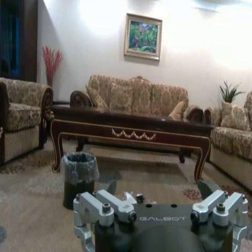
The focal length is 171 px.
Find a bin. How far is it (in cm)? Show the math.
Location: (79, 176)
Opposite edges: (64, 181), (97, 180)
Size in the image = √((97 - 64)² + (181 - 180)²) = 33 px
Actual size ≈ 22.1 cm
Distance = focal length × actual size / size in the image = 171 × 22.1 / 33 = 114.5 cm
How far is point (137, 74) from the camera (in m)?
3.658
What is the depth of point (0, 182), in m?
1.395
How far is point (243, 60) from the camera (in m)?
3.807
